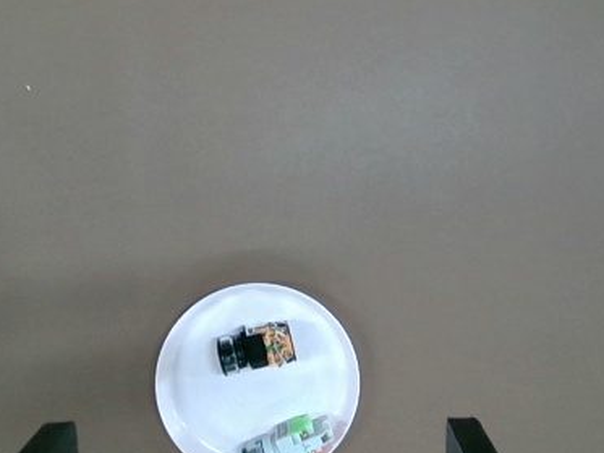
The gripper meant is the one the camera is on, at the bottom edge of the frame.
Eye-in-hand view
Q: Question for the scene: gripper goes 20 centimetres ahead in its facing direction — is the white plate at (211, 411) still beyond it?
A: Yep
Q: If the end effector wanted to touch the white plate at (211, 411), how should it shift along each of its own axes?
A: 7.0 centimetres left, 17.9 centimetres down, 39.8 centimetres forward
